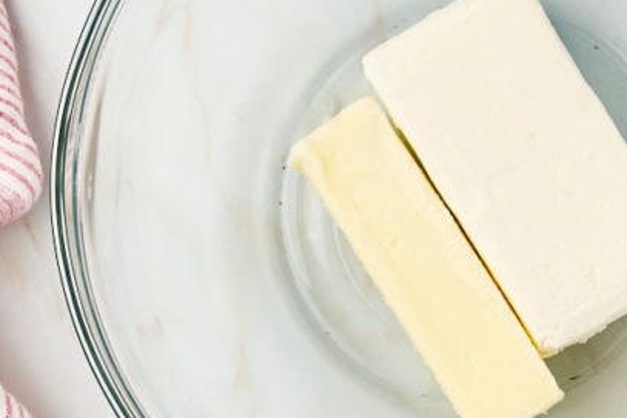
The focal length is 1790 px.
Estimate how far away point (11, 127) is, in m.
0.594
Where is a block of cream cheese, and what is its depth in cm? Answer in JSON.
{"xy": [530, 164], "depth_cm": 56.4}
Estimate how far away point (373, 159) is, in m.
0.569
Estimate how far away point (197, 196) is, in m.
0.596
